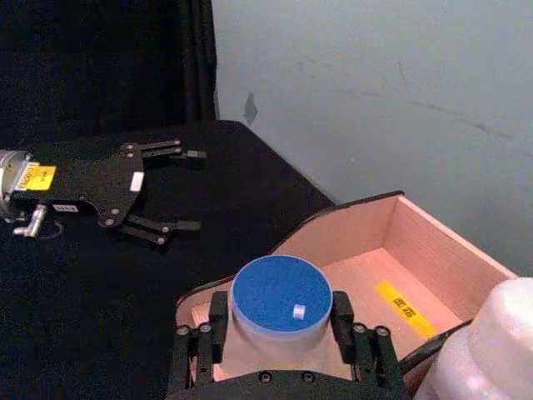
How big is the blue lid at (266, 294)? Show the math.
Physical span ~ 4.5 cm
Edges: (231, 294), (331, 294)
Apparent span = 331 - 231 = 100 px
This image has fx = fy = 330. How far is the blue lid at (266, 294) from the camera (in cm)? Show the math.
Distance = focal length * physical span / apparent span = 330 * 4.5 / 100 = 14.8 cm
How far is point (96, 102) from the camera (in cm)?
76.8
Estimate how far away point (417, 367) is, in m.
0.158
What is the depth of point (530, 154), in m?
0.251
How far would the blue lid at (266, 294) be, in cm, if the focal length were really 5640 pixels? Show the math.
Distance = focal length * physical span / apparent span = 5640 * 4.5 / 100 = 253.8 cm
